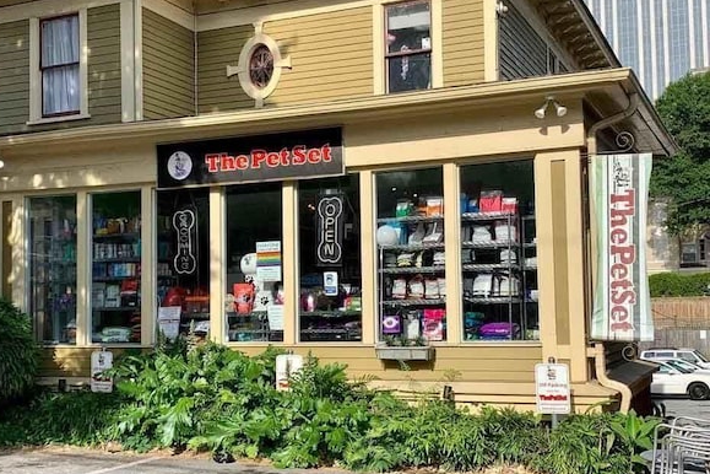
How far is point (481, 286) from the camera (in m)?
11.164
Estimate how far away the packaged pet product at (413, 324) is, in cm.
1147.7
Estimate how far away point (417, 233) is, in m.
11.602
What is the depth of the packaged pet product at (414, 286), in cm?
1153.9
